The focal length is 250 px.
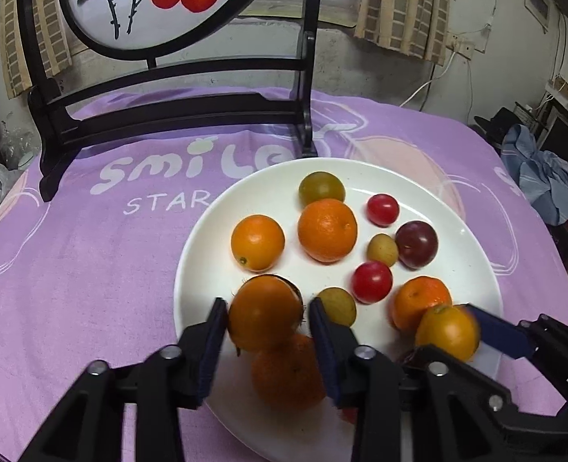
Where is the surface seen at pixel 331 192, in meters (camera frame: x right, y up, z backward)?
(0.038, 0.031, -0.197)

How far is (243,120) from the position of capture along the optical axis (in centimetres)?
27.5

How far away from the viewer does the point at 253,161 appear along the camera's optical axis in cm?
26.0

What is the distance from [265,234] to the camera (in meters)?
0.16

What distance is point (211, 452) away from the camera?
101 millimetres

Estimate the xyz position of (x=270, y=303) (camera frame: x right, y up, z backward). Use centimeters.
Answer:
(-0.5, -3.0, -10.2)

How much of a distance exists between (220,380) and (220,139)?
10.23 inches

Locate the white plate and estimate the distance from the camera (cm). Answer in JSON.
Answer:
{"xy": [471, 261], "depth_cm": 18.4}

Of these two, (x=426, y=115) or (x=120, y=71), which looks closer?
(x=426, y=115)

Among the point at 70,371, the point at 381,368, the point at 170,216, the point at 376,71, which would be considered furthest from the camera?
the point at 376,71

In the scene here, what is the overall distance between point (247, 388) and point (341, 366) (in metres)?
0.08

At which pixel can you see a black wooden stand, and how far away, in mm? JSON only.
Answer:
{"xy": [173, 109], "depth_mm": 255}

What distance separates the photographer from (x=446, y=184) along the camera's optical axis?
0.27m

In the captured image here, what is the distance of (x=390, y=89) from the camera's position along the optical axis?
0.83 metres

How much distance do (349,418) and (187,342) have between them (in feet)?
0.34

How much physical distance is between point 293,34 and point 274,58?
0.65 metres

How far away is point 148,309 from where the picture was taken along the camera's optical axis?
15.3 cm

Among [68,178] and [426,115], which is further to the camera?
[426,115]

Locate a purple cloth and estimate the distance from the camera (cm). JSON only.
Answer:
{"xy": [66, 261], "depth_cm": 16.4}

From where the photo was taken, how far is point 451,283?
0.19 metres
